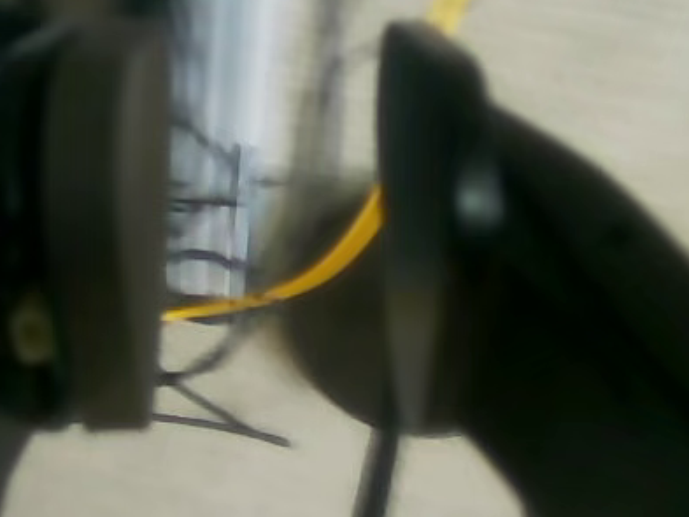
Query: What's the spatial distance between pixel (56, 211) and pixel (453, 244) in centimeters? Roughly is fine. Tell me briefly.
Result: Between pixel (56, 211) and pixel (453, 244), the distance is 4 cm.
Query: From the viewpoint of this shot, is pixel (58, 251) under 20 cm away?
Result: Yep.
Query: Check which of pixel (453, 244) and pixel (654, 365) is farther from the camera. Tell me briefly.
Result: From the camera's viewpoint, the farther of pixel (453, 244) and pixel (654, 365) is pixel (453, 244).
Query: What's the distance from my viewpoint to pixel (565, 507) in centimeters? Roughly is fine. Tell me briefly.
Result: From the lens, pixel (565, 507) is about 8 cm away.
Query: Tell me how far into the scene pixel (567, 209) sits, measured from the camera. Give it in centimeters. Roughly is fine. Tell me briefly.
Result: In camera coordinates, pixel (567, 209) has a depth of 8 cm.
